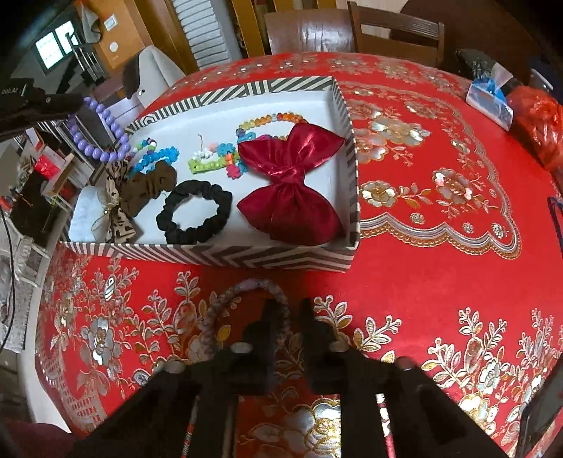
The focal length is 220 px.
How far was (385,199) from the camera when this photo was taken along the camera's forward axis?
15.3cm

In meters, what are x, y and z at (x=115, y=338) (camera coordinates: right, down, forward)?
(-0.147, 0.078, 0.137)

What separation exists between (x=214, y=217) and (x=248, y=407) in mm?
132

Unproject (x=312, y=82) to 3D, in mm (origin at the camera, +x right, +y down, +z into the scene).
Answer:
(34, -200, 201)

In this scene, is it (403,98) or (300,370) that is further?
(403,98)

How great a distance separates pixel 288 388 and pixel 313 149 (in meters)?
0.165

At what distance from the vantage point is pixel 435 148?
171 millimetres

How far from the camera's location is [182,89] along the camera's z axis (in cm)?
36.7

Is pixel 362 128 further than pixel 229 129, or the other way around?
pixel 229 129

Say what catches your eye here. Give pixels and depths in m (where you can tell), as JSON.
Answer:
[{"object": "red tablecloth", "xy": [422, 264], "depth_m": 0.127}, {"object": "braided hair tie", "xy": [243, 299]}]

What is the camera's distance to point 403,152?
0.173 meters

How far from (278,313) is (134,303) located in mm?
130

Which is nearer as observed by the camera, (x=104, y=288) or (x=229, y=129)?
(x=104, y=288)

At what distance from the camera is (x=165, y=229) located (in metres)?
0.159

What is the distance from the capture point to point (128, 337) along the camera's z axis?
0.445ft

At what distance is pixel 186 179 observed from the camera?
0.639 feet

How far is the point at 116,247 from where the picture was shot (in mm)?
139

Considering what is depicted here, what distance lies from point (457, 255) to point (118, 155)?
34.3 centimetres
